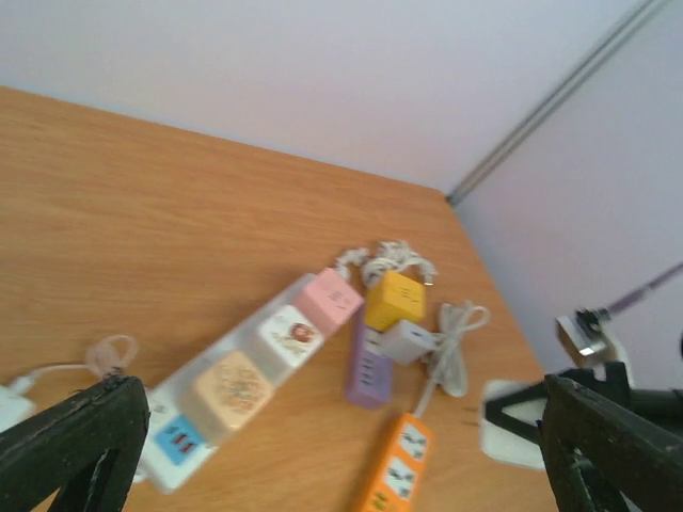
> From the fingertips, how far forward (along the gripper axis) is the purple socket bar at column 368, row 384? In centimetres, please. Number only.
31.7
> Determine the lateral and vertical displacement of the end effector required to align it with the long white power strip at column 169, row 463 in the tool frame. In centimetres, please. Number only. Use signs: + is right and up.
-14.6, -24.1
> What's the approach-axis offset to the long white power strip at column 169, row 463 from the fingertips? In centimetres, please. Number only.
16.4
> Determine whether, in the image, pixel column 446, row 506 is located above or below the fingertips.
below
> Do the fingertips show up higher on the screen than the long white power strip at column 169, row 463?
yes
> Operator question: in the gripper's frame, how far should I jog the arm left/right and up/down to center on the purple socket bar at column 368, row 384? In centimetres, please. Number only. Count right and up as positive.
3.1, -29.5
